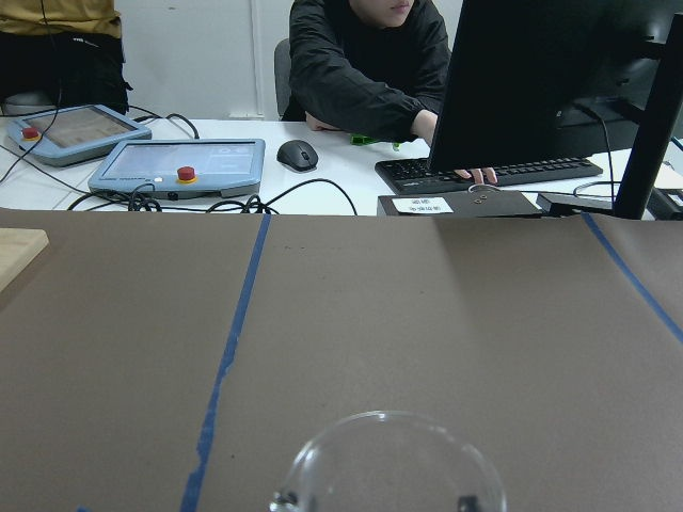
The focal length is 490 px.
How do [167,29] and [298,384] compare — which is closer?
[298,384]

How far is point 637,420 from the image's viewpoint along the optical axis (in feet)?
1.20

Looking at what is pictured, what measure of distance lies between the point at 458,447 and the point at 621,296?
26.8 centimetres

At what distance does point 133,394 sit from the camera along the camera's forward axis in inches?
14.69

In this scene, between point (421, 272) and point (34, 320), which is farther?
point (421, 272)

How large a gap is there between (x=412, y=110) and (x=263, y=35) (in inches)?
61.27

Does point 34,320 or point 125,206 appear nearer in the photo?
point 34,320

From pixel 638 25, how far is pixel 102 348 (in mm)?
708

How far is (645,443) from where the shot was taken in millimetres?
349

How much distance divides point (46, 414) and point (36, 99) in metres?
1.46

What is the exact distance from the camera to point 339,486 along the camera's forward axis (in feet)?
1.03

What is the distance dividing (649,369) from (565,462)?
137 millimetres

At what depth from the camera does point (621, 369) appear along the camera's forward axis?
1.342 feet

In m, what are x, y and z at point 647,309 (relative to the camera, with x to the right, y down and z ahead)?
(0.295, 0.054, 0.478)

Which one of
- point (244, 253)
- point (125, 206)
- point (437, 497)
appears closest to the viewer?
point (437, 497)

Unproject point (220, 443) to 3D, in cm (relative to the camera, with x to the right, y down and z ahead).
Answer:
(-8.4, 13.0, 33.9)

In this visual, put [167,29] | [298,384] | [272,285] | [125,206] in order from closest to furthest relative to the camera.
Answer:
[298,384]
[272,285]
[125,206]
[167,29]

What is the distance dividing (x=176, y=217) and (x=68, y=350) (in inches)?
9.18

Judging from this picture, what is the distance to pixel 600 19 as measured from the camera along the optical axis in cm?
59.2

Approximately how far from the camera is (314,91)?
3.489 ft

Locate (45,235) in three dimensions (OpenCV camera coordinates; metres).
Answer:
(-0.324, -0.021, 0.537)

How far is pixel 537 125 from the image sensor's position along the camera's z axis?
2.175ft

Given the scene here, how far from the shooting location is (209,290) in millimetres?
484
